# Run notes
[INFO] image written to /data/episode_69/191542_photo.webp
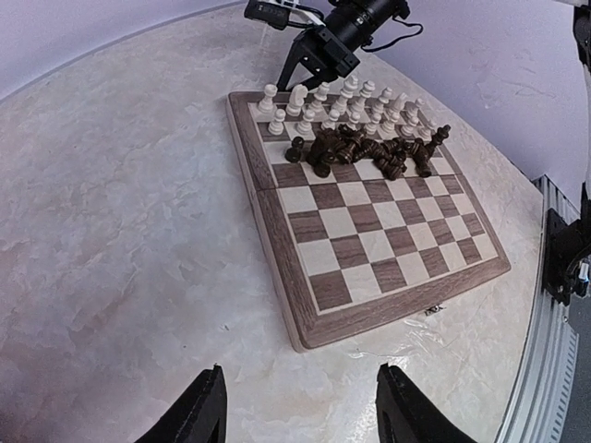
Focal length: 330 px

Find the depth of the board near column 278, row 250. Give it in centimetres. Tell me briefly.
Somewhere near 26.6 centimeters.
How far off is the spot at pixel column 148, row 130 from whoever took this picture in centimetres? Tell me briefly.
32.2 centimeters, roughly.
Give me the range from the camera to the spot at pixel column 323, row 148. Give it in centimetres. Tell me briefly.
Around 31.7 centimeters.
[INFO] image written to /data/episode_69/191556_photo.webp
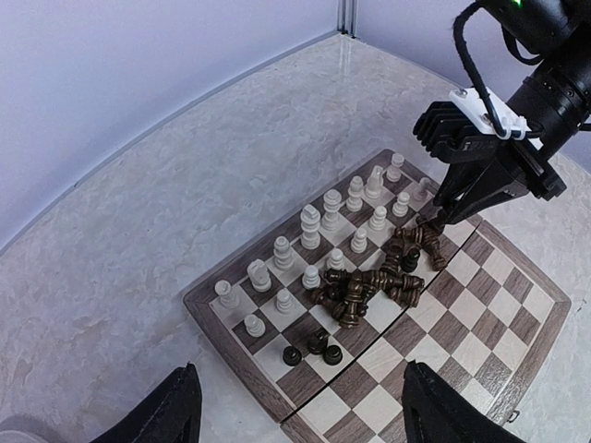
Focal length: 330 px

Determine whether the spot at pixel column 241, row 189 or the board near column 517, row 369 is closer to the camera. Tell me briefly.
Going with the board near column 517, row 369.
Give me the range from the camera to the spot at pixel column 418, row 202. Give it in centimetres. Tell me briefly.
Depth: 33.2 centimeters.
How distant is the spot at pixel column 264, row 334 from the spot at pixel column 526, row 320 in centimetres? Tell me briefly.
About 25.1 centimeters, straight-line.
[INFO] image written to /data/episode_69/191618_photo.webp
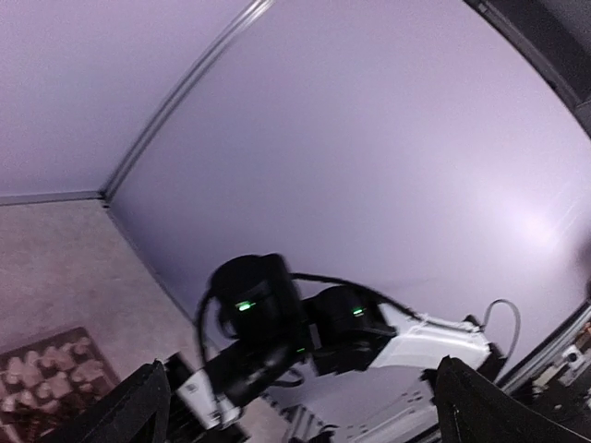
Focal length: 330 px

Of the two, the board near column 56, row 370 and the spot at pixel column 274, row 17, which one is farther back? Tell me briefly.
The spot at pixel column 274, row 17 is deeper.
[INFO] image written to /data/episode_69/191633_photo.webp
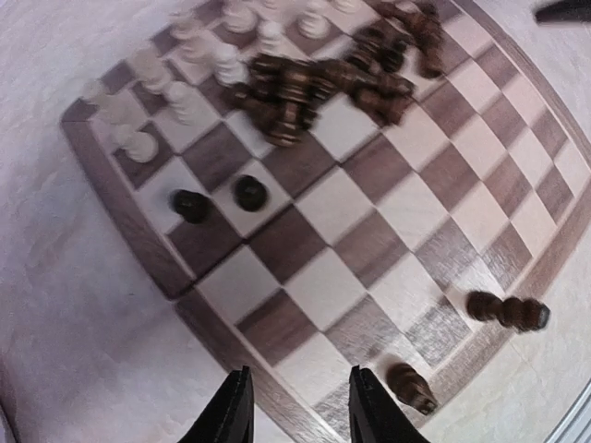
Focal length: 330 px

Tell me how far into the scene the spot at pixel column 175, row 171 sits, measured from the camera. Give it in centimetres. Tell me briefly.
Its depth is about 16.3 centimeters.
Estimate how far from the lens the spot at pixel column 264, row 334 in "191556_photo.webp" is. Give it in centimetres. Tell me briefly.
Depth: 26.5 centimeters.
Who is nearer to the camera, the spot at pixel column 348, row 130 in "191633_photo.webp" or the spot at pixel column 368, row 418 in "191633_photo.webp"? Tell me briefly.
I'd say the spot at pixel column 368, row 418 in "191633_photo.webp".
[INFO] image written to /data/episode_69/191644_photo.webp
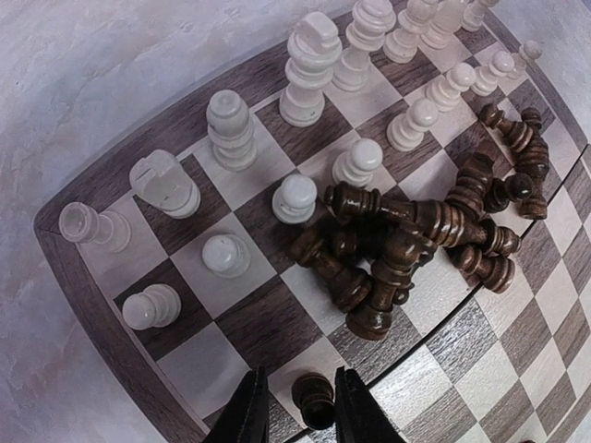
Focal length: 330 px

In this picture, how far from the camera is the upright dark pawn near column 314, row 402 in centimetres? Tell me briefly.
Approximately 9.4 centimeters.
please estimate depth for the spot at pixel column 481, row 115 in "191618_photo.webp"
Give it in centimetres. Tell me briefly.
The spot at pixel column 481, row 115 in "191618_photo.webp" sits about 57.0 centimeters away.
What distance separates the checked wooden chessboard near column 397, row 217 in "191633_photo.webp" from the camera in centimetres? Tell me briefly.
Somewhere near 16.2 centimeters.
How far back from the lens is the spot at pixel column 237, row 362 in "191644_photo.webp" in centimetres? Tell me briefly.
Maybe 11.6 centimeters.
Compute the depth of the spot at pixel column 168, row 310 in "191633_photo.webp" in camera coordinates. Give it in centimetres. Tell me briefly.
Depth: 18.0 centimeters.
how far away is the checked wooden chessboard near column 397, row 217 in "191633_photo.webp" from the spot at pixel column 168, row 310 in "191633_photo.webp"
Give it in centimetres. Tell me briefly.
Best guess: 14.1 centimeters.
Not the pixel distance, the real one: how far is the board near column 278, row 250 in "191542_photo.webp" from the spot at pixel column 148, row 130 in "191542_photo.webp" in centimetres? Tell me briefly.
Somewhere around 20.1 centimeters.
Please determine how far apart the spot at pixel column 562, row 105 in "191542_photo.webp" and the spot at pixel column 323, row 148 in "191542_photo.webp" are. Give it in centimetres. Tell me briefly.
I'd say 53.6 centimeters.
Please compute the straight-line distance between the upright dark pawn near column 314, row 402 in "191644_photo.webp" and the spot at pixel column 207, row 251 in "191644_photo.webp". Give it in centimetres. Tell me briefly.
Close to 5.9 centimeters.
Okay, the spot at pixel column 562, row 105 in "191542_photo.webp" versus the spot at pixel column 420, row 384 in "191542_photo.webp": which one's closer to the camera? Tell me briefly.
That would be the spot at pixel column 420, row 384 in "191542_photo.webp".
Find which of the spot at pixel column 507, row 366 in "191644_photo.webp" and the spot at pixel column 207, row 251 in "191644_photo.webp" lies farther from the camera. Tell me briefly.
That's the spot at pixel column 507, row 366 in "191644_photo.webp".
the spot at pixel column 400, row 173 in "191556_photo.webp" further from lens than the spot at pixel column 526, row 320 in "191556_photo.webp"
yes
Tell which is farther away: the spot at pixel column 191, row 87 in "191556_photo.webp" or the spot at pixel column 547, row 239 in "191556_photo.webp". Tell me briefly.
The spot at pixel column 191, row 87 in "191556_photo.webp" is further.
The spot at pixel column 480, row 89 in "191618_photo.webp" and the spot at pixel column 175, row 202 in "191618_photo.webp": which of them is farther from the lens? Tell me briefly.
It's the spot at pixel column 175, row 202 in "191618_photo.webp".
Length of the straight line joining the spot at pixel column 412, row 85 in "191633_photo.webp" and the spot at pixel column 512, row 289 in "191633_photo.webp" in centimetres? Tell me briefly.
My estimate is 12.9 centimeters.
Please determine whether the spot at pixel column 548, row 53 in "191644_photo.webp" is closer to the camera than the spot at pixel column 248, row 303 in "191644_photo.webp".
no
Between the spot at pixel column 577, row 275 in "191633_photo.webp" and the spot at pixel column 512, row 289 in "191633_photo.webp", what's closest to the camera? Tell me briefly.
The spot at pixel column 512, row 289 in "191633_photo.webp" sits closer.
